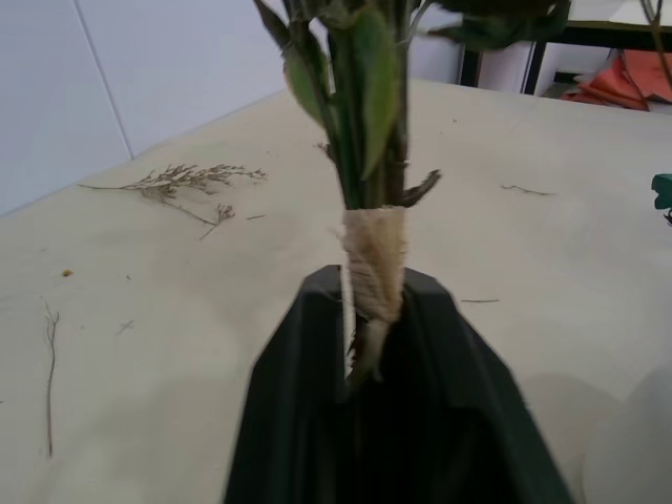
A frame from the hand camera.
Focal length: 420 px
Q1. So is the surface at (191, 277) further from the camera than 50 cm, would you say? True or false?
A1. False

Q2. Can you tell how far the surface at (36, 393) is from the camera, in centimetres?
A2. 26.4 cm

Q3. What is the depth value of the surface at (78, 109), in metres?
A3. 0.461 m

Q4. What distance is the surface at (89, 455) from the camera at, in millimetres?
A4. 229 mm

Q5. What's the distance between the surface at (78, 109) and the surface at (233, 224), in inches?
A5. 9.4 in

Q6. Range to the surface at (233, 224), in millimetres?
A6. 402 mm

